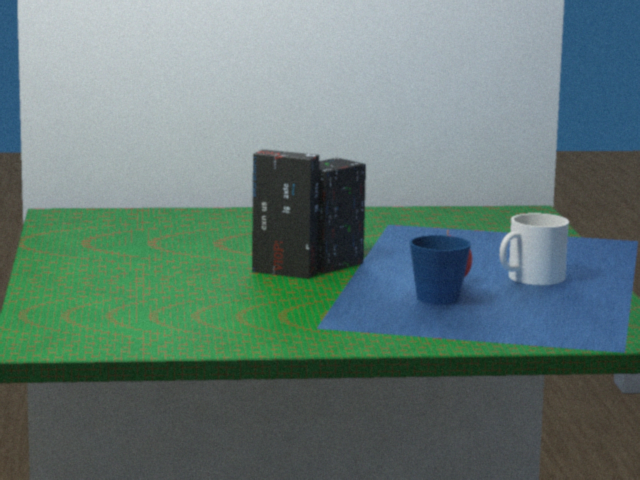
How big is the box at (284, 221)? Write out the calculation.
True span ≈ 19.1 cm
Endpoints: (284, 275), (286, 152)
Span in the image = √((286 − 284)² + (275 − 152)²) = 123 px
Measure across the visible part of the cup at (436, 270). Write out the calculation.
True span ≈ 7.5 cm
Endpoints: (413, 270), (465, 270)
Span in the image = 465 − 413 = 52 px
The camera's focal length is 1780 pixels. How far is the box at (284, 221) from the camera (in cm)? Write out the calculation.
Depth = focal length × true span ÷ span in the image = 1780 × 19.1 ÷ 123 = 276.4 cm
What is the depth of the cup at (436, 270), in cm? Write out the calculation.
Depth = focal length × true span ÷ span in the image = 1780 × 7.5 ÷ 52 = 256.7 cm
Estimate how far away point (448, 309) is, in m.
2.569
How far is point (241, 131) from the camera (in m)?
3.155
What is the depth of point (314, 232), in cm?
271.3
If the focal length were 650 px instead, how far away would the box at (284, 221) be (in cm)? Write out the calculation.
Depth = focal length × true span ÷ span in the image = 650 × 19.1 ÷ 123 = 100.9 cm
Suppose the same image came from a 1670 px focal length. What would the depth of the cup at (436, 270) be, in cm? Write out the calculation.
Depth = focal length × true span ÷ span in the image = 1670 × 7.5 ÷ 52 = 240.9 cm
